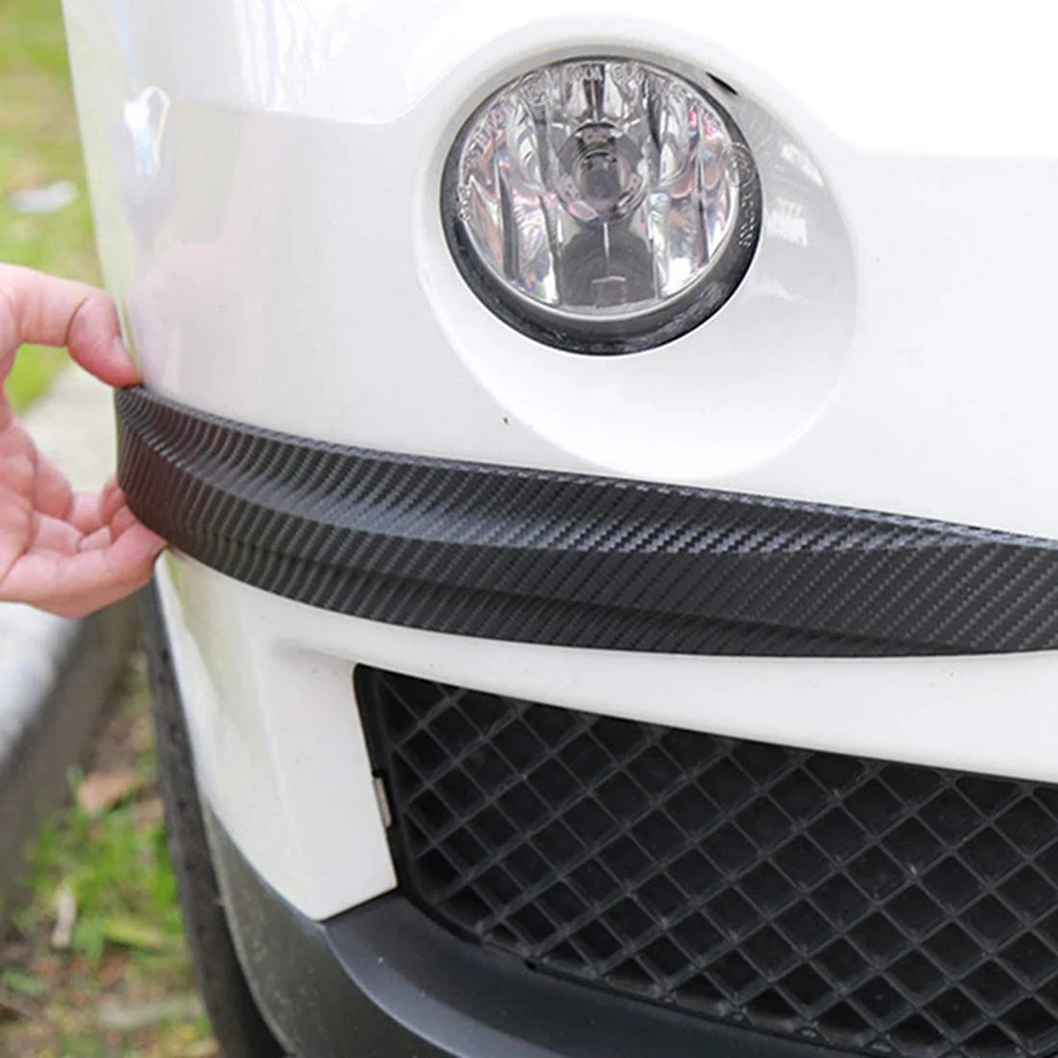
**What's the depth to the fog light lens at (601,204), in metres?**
~0.742 m

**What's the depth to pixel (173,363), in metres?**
~0.816 m

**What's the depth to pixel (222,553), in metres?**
~0.812 m

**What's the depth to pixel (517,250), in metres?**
~0.745 m

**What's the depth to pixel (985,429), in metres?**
~0.698 m

